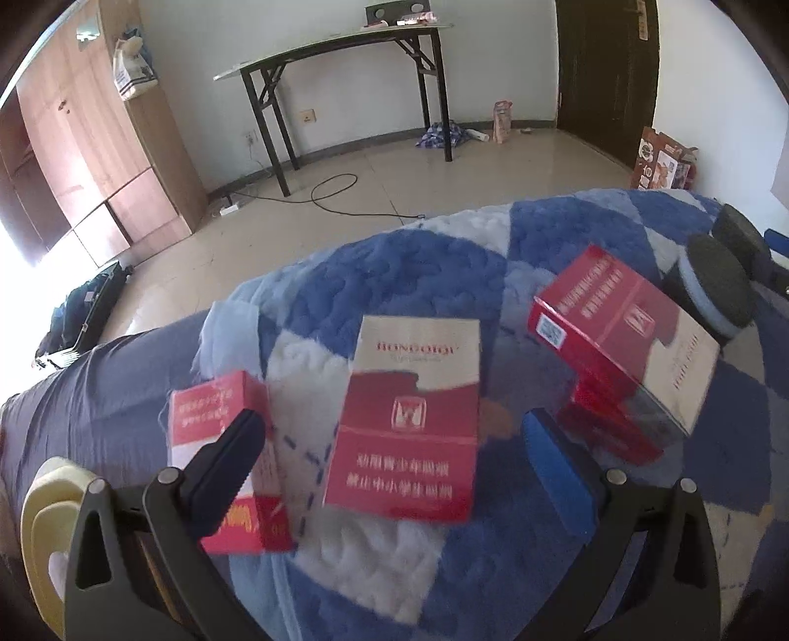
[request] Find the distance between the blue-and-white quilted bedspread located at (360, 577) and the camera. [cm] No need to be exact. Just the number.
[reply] 9
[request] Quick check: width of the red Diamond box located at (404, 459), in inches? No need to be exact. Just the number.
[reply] 2
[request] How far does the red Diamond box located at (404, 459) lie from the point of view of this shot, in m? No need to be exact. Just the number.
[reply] 0.09
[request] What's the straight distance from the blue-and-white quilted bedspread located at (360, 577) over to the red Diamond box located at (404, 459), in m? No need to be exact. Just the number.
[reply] 0.06
